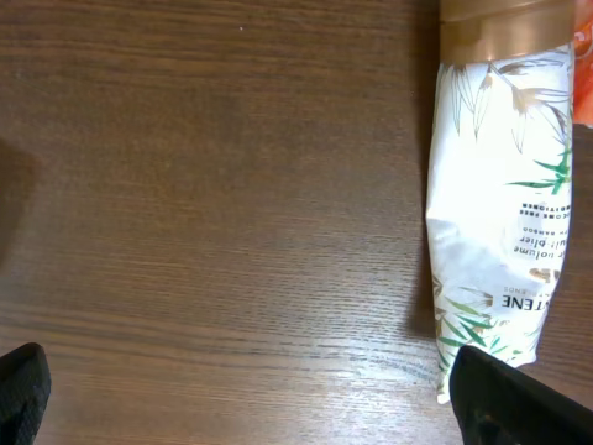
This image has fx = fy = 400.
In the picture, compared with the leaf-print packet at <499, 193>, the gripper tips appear lower.
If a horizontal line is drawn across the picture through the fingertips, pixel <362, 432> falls below it.
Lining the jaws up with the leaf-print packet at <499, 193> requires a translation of 11.7 centimeters to the right and 0.7 centimeters up.
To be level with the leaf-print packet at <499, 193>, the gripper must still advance 10.1 centimeters.
